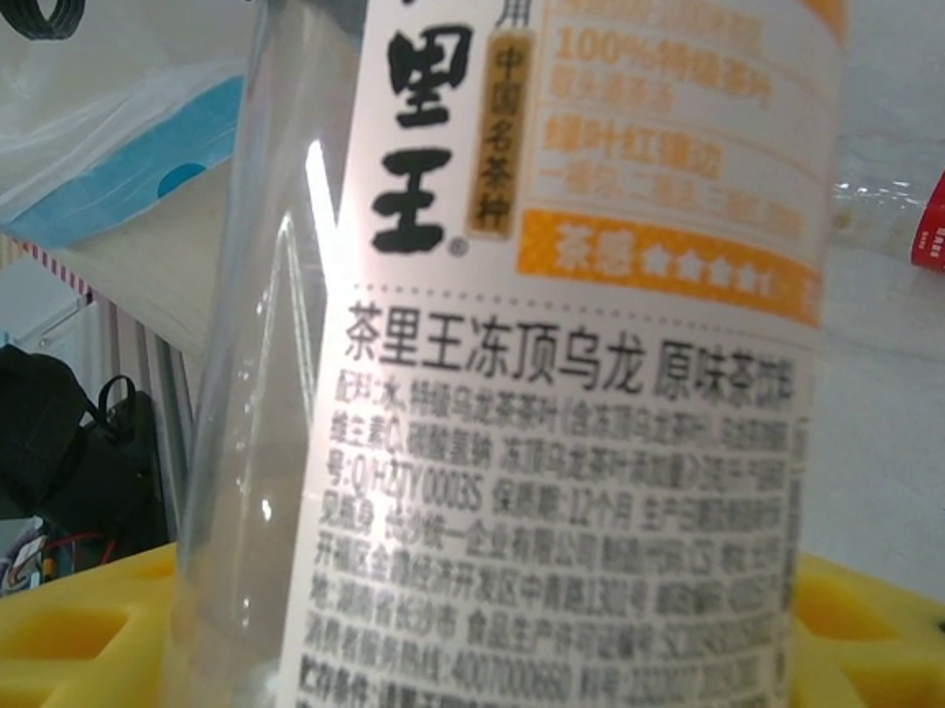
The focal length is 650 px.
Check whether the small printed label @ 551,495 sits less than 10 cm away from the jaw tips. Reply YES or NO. YES
